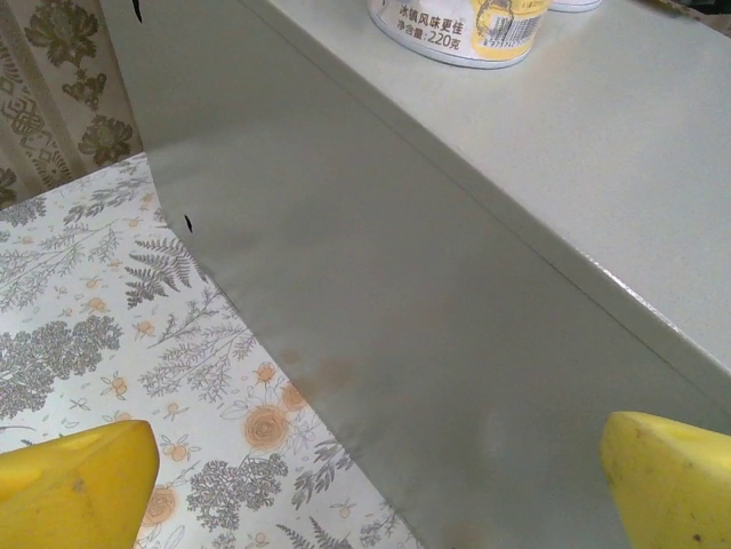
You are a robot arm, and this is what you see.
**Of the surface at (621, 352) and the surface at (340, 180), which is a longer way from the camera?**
the surface at (340, 180)

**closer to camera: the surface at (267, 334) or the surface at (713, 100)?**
the surface at (713, 100)

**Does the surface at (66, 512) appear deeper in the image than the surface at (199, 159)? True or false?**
false

